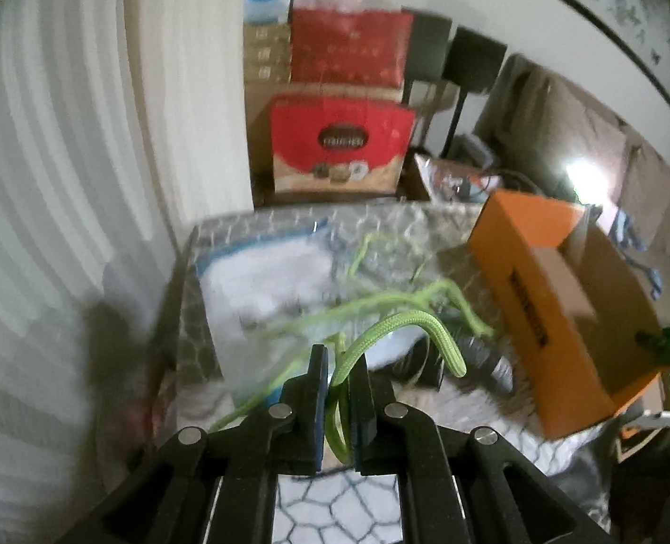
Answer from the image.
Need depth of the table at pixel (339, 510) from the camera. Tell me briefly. The camera sees the table at pixel (339, 510) at a depth of 0.176 meters.
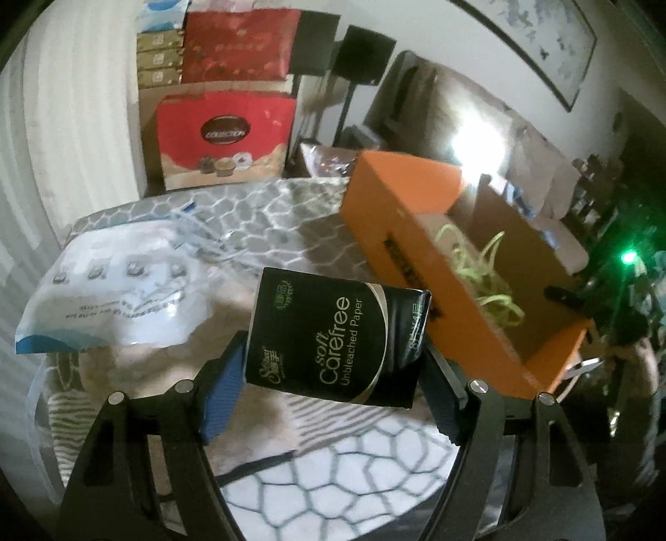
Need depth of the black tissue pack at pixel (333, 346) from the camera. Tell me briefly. The camera sees the black tissue pack at pixel (333, 346) at a depth of 0.094 meters.
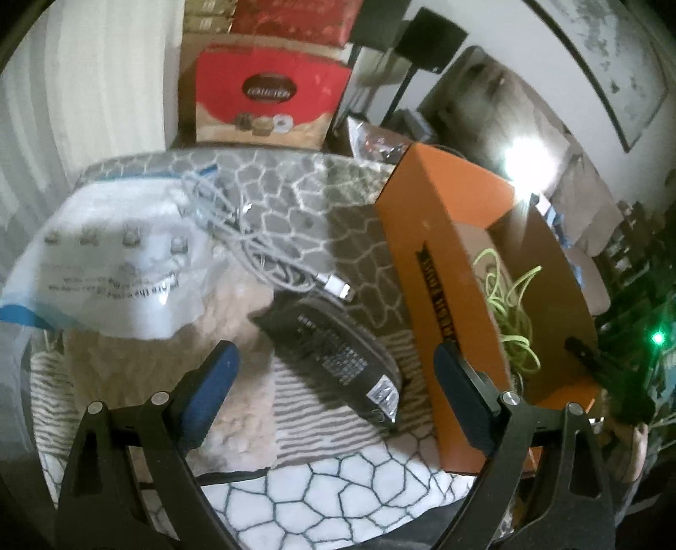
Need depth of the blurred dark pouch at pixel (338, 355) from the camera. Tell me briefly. The camera sees the blurred dark pouch at pixel (338, 355) at a depth of 0.148 meters.
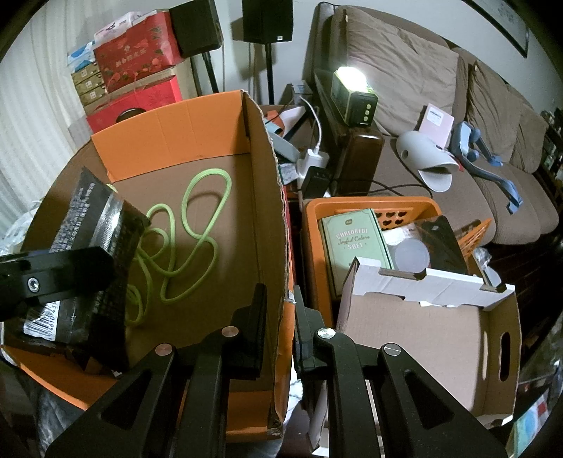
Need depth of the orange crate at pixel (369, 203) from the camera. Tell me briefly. The camera sees the orange crate at pixel (369, 203) at a depth of 0.311 meters.
